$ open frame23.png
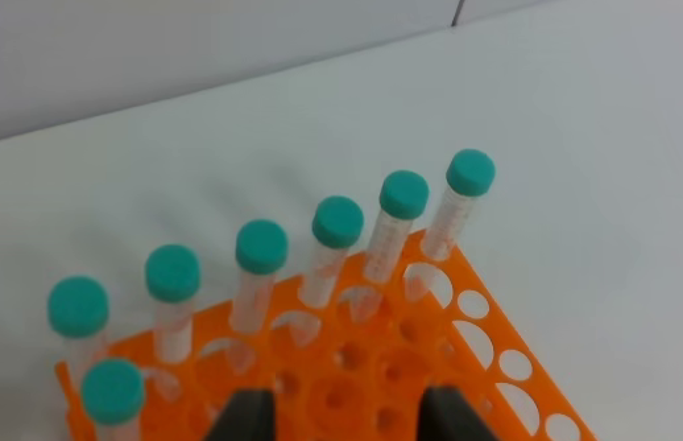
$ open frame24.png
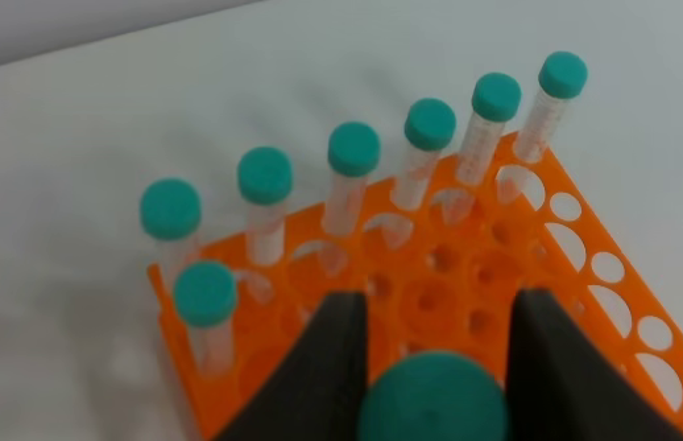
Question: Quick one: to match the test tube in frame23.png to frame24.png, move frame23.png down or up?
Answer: up

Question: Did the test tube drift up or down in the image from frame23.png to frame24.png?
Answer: up

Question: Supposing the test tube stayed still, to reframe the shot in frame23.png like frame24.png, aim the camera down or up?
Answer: down

